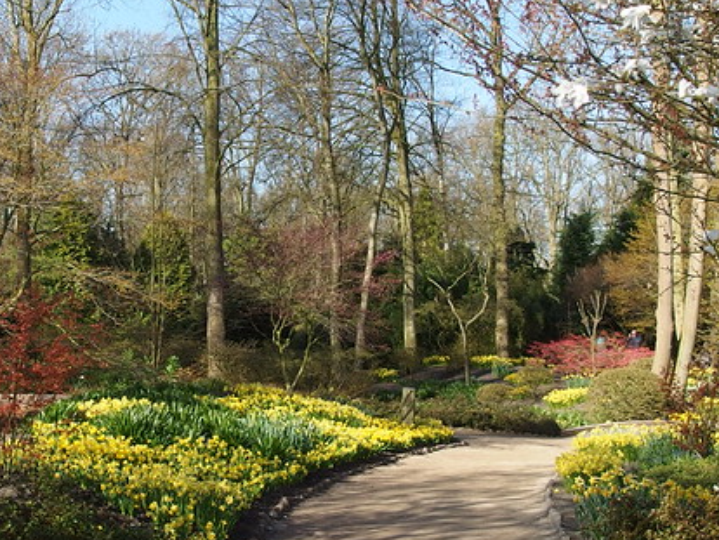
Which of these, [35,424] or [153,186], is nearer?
[35,424]

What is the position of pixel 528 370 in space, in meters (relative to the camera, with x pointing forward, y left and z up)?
(23.42, -3.91, -2.36)

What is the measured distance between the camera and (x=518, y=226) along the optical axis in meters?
32.7

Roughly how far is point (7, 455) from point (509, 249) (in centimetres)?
2737

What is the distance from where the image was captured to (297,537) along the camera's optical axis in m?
7.57

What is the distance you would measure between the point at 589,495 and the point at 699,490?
2.96 feet

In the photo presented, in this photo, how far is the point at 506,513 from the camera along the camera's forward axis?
8451 millimetres

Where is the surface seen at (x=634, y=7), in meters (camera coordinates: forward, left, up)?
(3.56, -0.95, 0.91)

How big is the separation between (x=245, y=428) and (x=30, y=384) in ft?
8.99

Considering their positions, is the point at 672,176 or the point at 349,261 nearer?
the point at 672,176

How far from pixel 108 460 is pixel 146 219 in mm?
18237

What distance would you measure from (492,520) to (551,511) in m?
0.49

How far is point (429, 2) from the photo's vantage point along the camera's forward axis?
176 inches

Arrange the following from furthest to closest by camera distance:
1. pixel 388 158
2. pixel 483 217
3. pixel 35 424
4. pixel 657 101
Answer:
pixel 483 217 → pixel 388 158 → pixel 35 424 → pixel 657 101

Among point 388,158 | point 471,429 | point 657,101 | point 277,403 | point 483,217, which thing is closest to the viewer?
point 657,101

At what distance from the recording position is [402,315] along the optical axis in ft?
99.1

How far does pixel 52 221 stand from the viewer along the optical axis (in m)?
20.9

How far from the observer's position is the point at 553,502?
8.50m

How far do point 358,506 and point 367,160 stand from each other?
22290mm

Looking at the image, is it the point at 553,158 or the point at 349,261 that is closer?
the point at 349,261

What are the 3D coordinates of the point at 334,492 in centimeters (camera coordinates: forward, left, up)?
(959, 25, -217)

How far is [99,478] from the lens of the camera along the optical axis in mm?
7112

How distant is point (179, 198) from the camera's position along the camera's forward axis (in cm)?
3151
